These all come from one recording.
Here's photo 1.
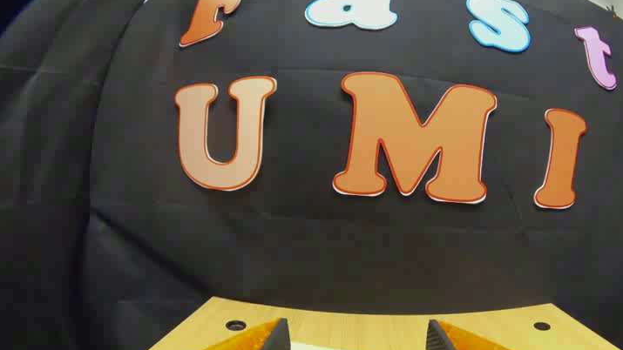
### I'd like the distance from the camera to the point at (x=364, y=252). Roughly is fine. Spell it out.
twenty-six inches

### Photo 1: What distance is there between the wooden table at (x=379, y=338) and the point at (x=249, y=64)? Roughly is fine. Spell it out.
thirty-four inches

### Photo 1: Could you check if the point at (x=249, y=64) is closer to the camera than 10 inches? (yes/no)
no

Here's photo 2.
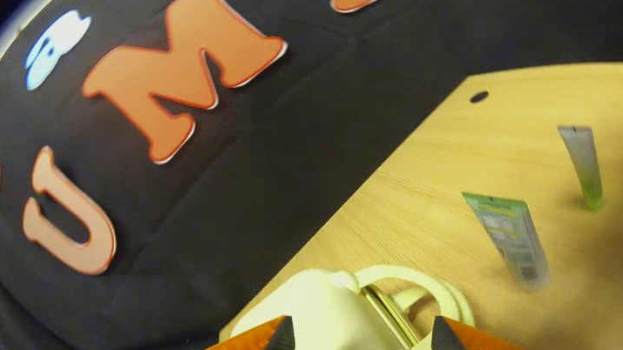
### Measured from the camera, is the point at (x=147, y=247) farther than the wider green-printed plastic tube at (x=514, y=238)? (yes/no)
yes

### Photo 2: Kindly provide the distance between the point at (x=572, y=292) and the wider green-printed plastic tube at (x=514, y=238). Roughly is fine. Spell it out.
five inches

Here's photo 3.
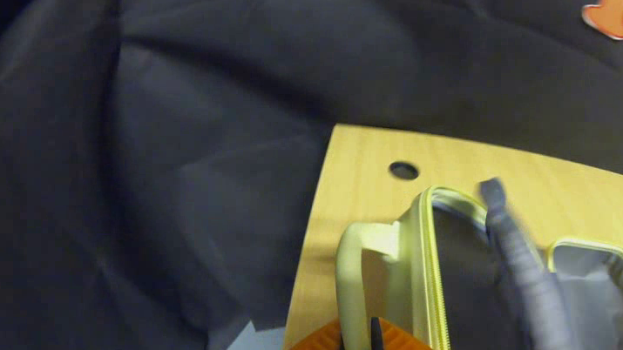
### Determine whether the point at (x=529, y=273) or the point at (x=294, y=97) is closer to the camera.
the point at (x=529, y=273)

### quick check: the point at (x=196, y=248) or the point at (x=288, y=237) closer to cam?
the point at (x=196, y=248)

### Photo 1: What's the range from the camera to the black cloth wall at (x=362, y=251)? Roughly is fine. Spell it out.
twenty-six inches

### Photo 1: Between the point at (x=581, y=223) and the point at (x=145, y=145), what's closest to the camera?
the point at (x=581, y=223)

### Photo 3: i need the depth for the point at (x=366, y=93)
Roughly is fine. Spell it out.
twenty-one inches

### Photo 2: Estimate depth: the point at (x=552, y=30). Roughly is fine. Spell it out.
sixteen inches

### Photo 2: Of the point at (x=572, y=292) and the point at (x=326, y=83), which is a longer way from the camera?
the point at (x=326, y=83)

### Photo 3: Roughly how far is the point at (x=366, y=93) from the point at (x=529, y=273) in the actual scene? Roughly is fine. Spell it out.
eighteen inches

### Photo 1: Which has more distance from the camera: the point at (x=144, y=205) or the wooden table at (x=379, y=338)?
the point at (x=144, y=205)

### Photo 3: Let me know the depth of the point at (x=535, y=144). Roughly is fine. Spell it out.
twenty inches

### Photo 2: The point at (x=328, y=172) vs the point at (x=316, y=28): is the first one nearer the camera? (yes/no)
no

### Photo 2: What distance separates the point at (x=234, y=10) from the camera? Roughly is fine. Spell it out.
nineteen inches

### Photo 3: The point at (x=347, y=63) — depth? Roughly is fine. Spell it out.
nineteen inches

